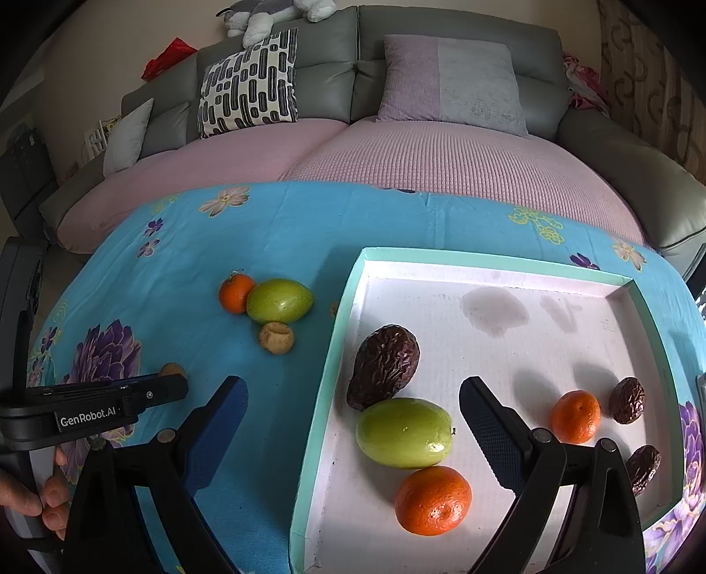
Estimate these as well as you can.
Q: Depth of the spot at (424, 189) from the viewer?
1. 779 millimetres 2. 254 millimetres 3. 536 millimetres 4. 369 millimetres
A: 4. 369 millimetres
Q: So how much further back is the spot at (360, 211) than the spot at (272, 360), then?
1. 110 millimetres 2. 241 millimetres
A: 1. 110 millimetres
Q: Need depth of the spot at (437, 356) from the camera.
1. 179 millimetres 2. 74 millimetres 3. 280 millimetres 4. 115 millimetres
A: 1. 179 millimetres
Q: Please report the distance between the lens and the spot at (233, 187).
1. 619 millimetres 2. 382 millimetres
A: 2. 382 millimetres
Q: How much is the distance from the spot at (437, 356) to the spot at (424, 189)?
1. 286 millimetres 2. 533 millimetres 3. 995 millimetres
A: 1. 286 millimetres
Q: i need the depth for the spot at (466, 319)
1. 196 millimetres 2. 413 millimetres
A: 1. 196 millimetres
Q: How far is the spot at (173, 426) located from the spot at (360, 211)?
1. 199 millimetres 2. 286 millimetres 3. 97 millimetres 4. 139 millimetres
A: 2. 286 millimetres
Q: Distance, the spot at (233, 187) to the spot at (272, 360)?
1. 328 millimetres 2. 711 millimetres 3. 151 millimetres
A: 1. 328 millimetres
